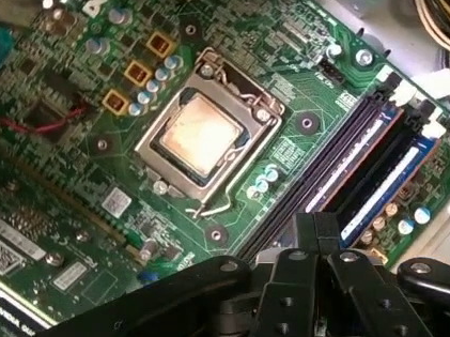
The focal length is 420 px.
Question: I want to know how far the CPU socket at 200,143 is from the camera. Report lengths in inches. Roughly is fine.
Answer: Looks like 8 inches.

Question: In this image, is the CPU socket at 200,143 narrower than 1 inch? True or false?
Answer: false

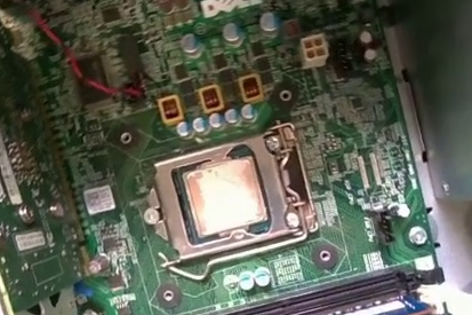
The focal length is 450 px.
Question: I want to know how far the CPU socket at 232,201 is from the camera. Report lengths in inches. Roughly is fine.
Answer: Looks like 8 inches.

